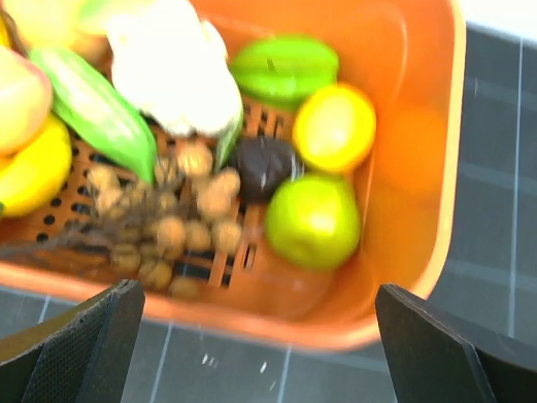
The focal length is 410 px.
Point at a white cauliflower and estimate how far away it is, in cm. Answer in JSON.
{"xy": [169, 69], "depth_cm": 27.6}
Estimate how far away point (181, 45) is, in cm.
27.0
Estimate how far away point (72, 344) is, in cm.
9.7
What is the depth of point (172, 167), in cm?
31.7
